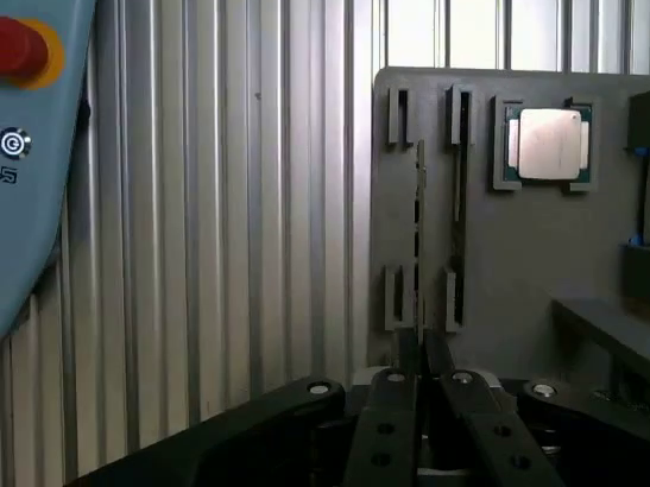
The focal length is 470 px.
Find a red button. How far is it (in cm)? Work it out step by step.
Position in the image: (21, 46)
Opposite edges: (23, 24), (23, 76)
Span in the image = 76 − 24 = 52 px
Real span ≈ 2.6 cm
Distance = focal length × real span ÷ span in the image = 470 × 2.6 ÷ 52 = 23.5 cm
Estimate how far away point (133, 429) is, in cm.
29.9
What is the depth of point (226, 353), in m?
0.299
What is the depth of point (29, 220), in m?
0.255
